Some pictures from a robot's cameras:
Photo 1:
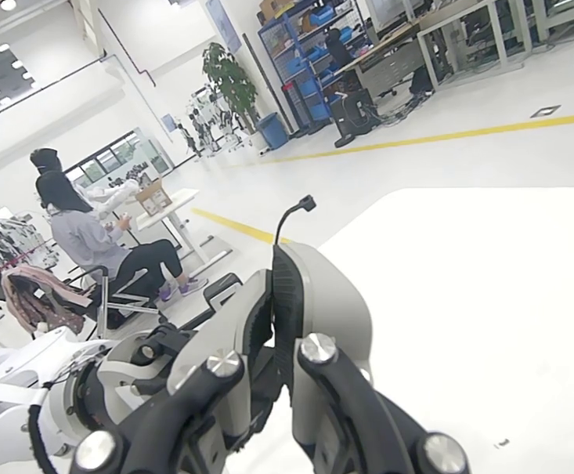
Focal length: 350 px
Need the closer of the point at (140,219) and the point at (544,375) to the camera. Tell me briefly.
Closer: the point at (544,375)
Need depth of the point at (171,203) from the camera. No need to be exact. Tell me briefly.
I'd estimate 2.8 metres.
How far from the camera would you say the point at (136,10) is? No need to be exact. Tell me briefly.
5.9 metres or so.
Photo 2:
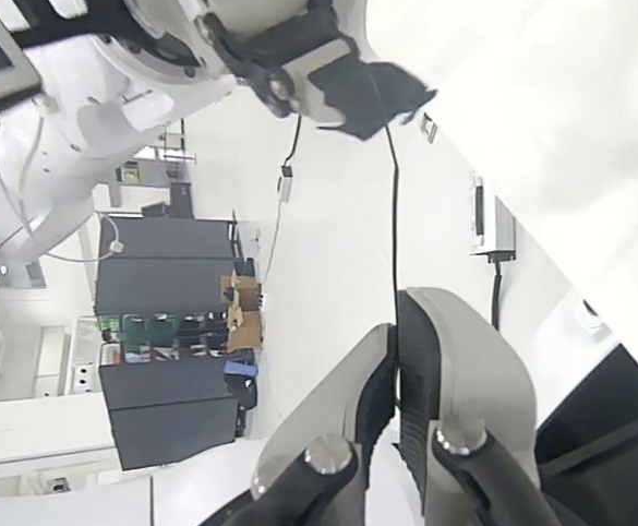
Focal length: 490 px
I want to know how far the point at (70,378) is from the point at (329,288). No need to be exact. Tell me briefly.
My estimate is 4.1 metres.
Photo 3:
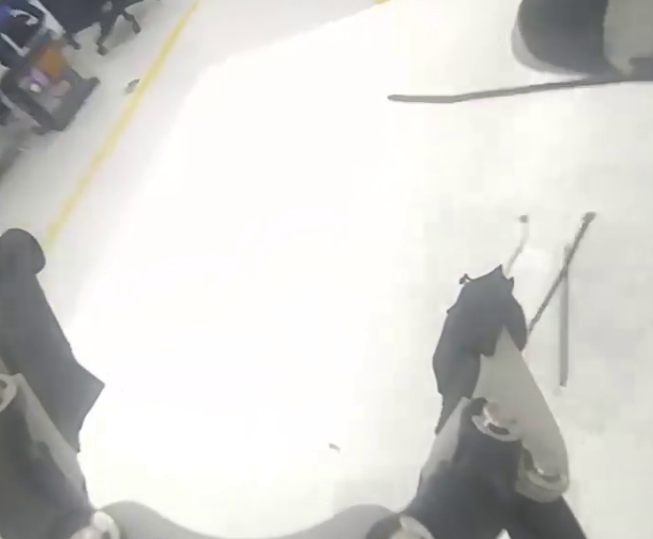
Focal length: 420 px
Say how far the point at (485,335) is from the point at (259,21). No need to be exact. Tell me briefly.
My estimate is 2.4 metres.
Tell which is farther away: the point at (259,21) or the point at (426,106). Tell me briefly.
The point at (259,21), it's more distant.
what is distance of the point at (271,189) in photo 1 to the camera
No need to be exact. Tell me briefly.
Somewhere near 4.0 metres.
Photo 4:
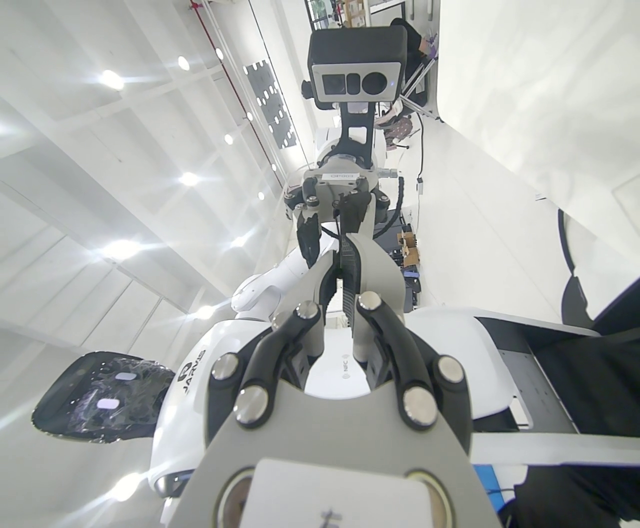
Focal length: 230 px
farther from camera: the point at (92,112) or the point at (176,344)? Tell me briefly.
Looks like the point at (176,344).
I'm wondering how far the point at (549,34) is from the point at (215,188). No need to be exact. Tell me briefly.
approx 6.3 metres
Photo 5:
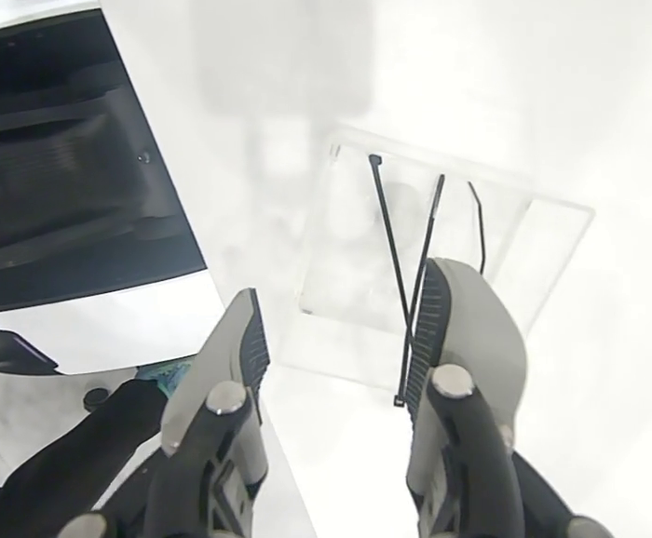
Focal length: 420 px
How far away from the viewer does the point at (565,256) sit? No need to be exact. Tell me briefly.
0.2 metres or so.
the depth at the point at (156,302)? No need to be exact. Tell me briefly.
The camera is 0.6 metres from the point at (156,302).
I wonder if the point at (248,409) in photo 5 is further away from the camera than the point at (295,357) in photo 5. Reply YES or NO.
NO
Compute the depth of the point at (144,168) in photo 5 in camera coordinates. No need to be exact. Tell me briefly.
Around 0.6 metres.
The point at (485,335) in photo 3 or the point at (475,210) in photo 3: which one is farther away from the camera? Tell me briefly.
The more distant is the point at (475,210) in photo 3.
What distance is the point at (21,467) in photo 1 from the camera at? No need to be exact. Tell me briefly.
Its depth is about 1.8 metres.
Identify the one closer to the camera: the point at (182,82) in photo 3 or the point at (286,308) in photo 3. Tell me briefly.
The point at (286,308) in photo 3 is closest.
